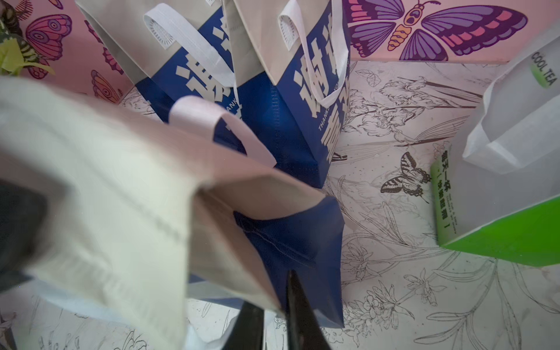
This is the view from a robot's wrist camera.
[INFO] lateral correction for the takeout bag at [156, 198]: left
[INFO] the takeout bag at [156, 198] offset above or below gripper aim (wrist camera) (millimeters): up by 61
